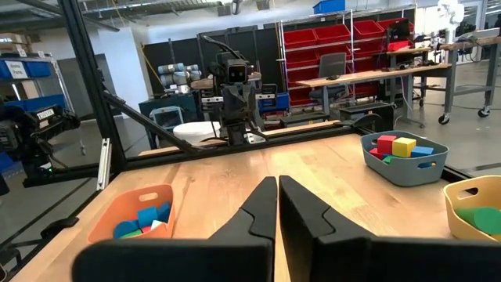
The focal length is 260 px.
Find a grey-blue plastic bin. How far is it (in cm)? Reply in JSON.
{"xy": [402, 172], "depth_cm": 43.9}
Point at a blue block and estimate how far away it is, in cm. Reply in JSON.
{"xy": [146, 215], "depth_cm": 41.8}
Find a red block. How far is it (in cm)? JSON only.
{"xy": [385, 140], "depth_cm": 51.4}
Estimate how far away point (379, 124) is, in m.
0.784
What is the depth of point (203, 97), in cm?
57.6
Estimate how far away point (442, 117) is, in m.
3.264
